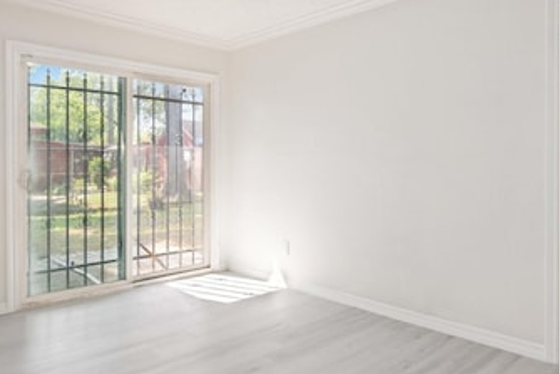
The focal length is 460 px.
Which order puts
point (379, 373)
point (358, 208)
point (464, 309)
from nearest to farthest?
point (379, 373), point (464, 309), point (358, 208)

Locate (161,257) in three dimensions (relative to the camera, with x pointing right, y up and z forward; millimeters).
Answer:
(-1218, -726, 4903)

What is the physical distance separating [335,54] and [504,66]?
153 cm

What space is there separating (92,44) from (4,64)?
2.46ft

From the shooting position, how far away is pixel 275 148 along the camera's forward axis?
15.4ft

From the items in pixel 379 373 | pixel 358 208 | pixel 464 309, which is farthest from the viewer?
pixel 358 208

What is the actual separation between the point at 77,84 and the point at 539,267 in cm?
400

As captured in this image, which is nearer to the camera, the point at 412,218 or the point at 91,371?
the point at 91,371

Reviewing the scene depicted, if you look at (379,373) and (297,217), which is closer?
(379,373)

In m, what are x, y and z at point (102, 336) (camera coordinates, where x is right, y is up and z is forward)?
(-1.23, -1.04, 3.34)

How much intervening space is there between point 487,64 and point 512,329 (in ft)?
5.76

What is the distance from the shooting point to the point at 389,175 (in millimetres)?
3629

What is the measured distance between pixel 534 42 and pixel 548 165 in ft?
2.55

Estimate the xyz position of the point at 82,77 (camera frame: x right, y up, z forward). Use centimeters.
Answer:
(-178, 101, 425)

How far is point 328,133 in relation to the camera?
412 cm

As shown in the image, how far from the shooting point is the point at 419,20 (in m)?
3.37

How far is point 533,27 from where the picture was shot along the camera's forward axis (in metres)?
2.77

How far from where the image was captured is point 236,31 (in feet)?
15.2

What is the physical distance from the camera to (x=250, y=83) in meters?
4.96

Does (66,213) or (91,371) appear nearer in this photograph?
(91,371)

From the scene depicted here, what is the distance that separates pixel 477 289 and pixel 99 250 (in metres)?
3.34

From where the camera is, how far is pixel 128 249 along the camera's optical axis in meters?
4.59

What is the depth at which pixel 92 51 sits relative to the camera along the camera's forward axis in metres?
4.21
